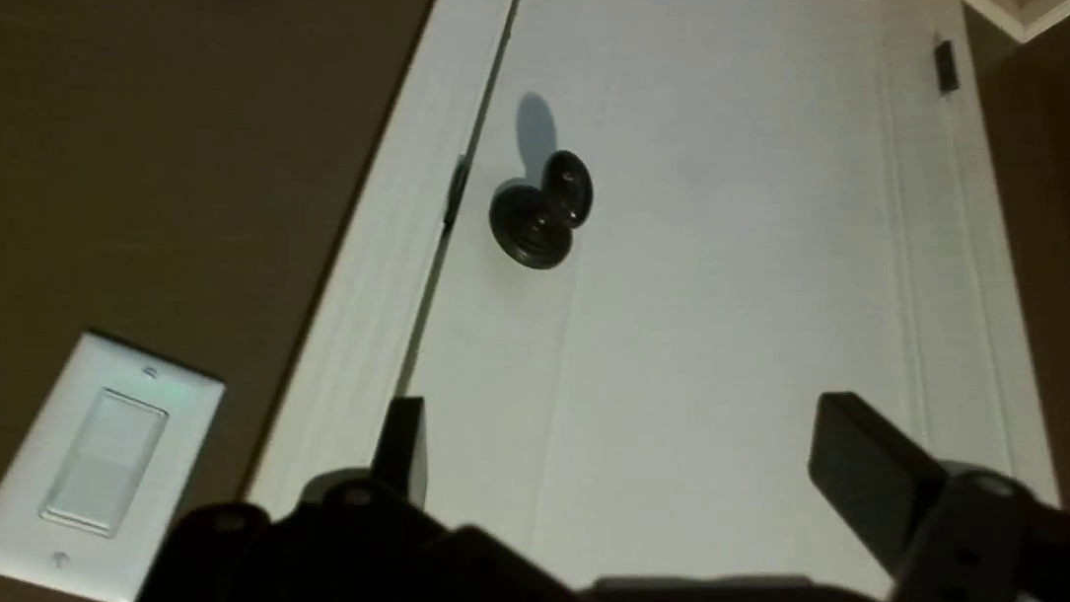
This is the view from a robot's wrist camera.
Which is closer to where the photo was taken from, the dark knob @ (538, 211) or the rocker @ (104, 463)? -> The rocker
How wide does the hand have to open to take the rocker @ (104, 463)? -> 36 mm
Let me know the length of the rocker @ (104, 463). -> 64 mm
